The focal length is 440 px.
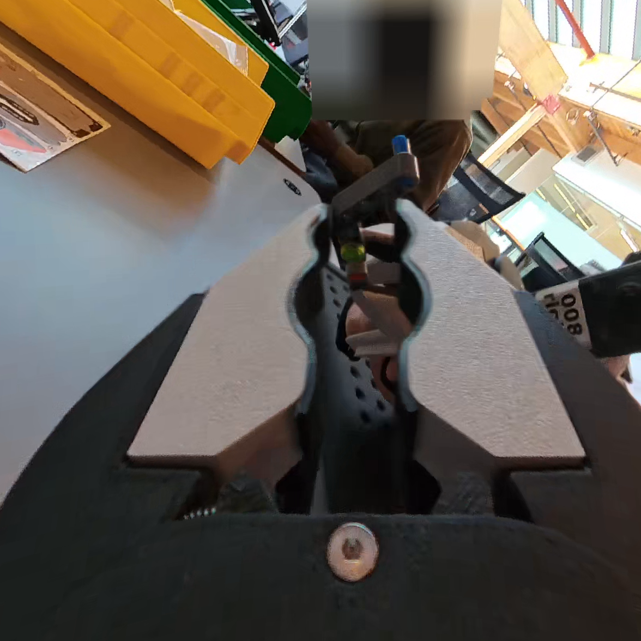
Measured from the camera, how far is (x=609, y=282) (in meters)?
0.220

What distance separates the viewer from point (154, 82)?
0.385 m

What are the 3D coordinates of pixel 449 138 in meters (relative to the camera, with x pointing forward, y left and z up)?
(1.027, -0.334, 0.471)

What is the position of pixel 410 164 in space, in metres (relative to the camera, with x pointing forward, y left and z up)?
(0.119, -0.026, 0.046)

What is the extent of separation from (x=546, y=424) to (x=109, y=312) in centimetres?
22.9

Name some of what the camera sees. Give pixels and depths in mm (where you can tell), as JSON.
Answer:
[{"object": "green bin", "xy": [278, 90]}, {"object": "blue pin", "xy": [400, 144], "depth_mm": 131}, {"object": "grey beam", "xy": [375, 178], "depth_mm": 124}, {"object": "grey table", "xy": [12, 289], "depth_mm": 214}]

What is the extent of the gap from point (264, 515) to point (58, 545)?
0.026 m

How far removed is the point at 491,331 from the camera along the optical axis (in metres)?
0.083

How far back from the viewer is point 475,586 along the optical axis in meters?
0.051

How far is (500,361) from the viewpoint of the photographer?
3.07 inches

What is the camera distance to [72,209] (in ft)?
0.898

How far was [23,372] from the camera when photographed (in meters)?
0.195

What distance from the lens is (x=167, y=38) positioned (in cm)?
36.0

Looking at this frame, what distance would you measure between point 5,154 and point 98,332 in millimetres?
126
